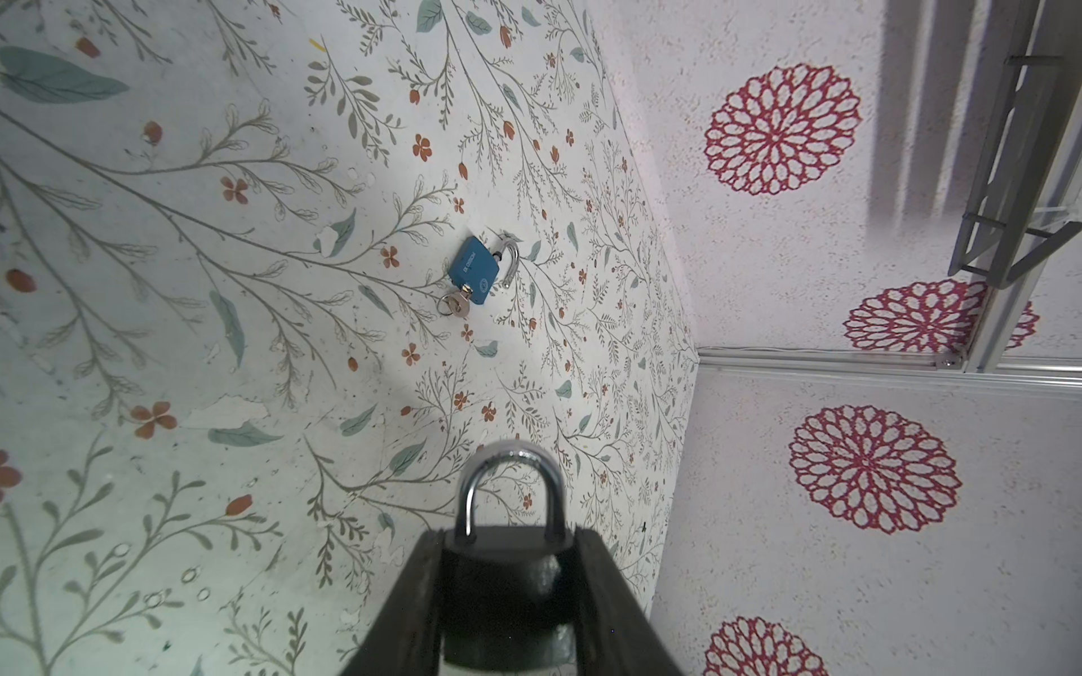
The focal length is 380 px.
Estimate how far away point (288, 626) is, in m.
0.20
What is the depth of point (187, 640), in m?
0.17
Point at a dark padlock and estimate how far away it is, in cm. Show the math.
Location: (509, 599)
Opposite edges: (444, 556), (573, 556)
Apparent size = 573 - 444 = 129 px
True size ≈ 2.8 cm
Distance = focal length × true size / apparent size = 380 × 2.8 / 129 = 8.2 cm
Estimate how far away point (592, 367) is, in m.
0.46
